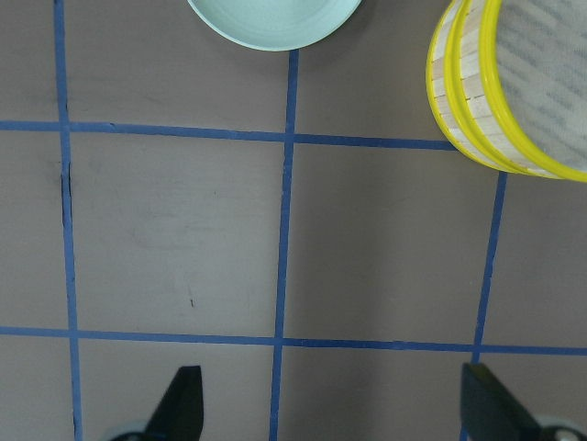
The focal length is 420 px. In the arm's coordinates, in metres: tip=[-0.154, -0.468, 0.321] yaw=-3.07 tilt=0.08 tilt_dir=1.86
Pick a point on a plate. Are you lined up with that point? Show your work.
Plate: at (263, 25)
Spot straight below the gripper: (302, 221)
Error right in the image ≈ -0.037 m
Error up in the image ≈ 0.204 m
Image right, in the arm's axes = (cos(yaw), sin(yaw)) = (cos(-3.07), sin(-3.07)) = (-0.997, -0.072)
Image up, in the arm's axes = (-sin(yaw), cos(yaw)) = (0.072, -0.997)
Move = error right * image right + error up * image up = -0.037 * (-0.997, -0.072) + 0.204 * (0.072, -0.997) = (0.052, -0.201) m
New position = tip + move = (-0.154, -0.468) + (0.052, -0.201) = (-0.102, -0.669) m
Length of the move = sqrt(0.052^2 + (-0.201)^2) = 0.208 m
Lined up (within 0.02 m)? 0.208 >= 0.02, so no
